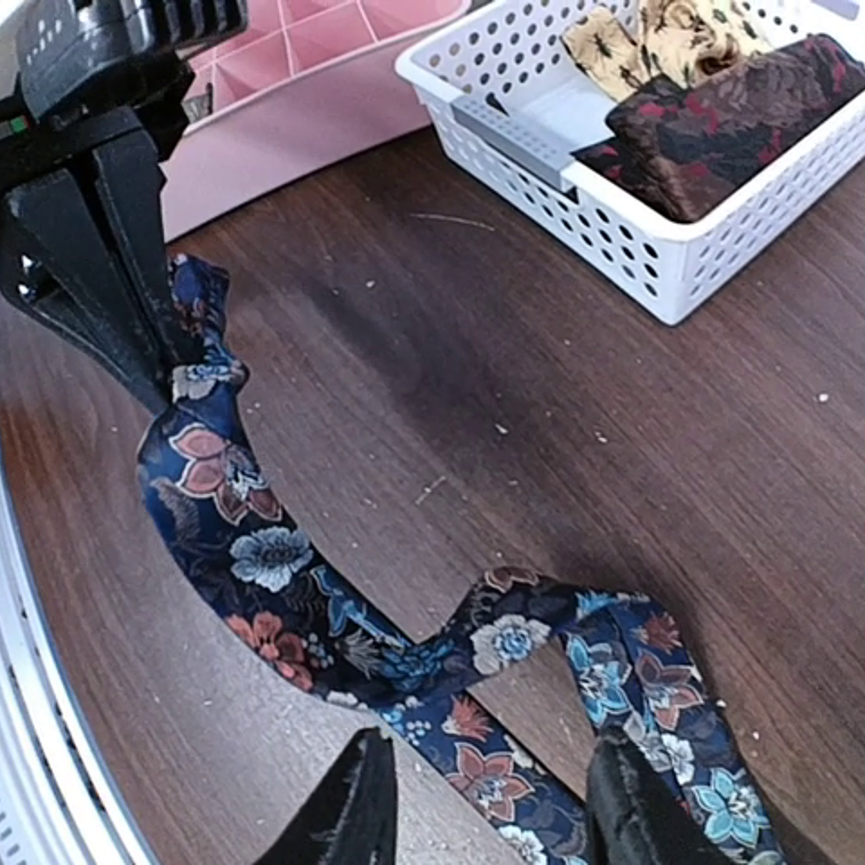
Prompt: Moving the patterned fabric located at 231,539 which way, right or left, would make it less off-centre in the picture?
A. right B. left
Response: A.

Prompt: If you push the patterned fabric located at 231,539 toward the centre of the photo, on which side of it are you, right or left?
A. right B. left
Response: B.

